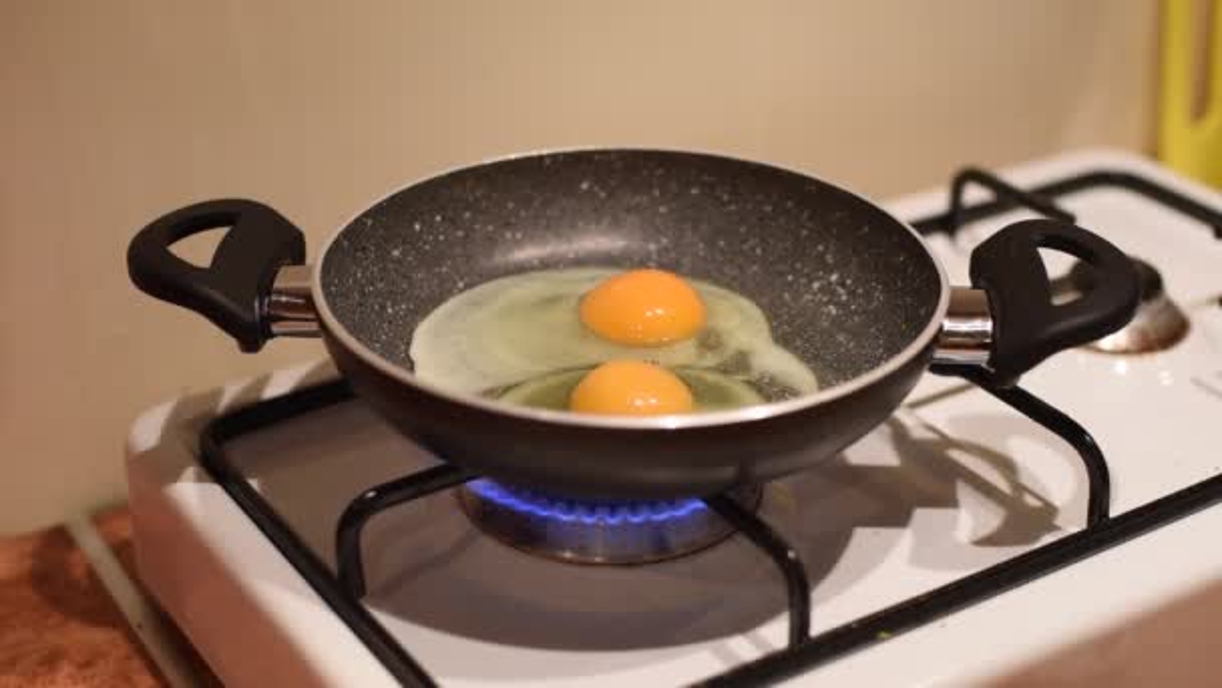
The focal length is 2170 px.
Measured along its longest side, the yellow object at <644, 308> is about 4.0 cm.
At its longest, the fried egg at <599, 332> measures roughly 13.3 cm.
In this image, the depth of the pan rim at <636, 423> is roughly 58.8 cm.
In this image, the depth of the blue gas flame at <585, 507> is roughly 66.5 cm.
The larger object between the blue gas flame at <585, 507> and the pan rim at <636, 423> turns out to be the pan rim.
